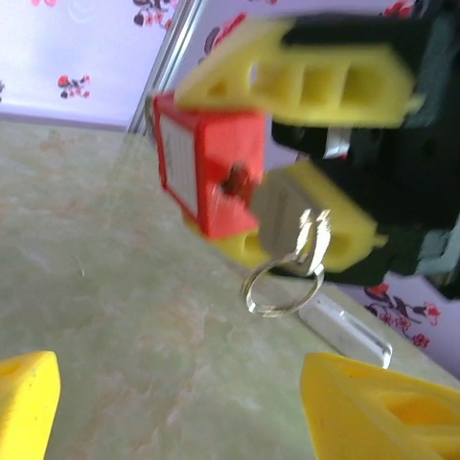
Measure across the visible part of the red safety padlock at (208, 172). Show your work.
Physical span ≈ 3.9 cm
Edge pixels: (208, 111), (208, 238)
Apparent span = 238 - 111 = 127 px
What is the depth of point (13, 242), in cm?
33.8
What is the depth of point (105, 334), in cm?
29.6
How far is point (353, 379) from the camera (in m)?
0.074
